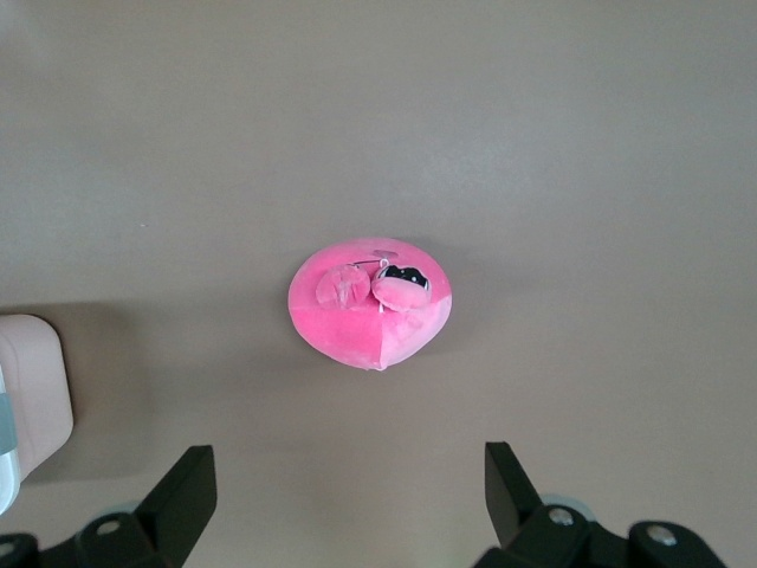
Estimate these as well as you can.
Prompt: Tell me how wide the toy is. Answer in cm. A rough figure will do.
Response: 16 cm

Prompt: Work out how far the toy is from the camera's viewpoint. Answer in cm. A rough figure will do.
Response: 45 cm

Prompt: How far is the tub at [33, 391] from the toy at [370, 303]? Answer in cm. A rough figure will do.
Response: 43 cm

